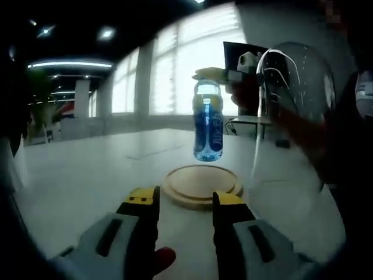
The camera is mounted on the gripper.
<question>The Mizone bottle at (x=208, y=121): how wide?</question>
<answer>6.7 centimeters</answer>
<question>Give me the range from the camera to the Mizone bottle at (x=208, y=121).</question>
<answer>25.9 centimeters</answer>
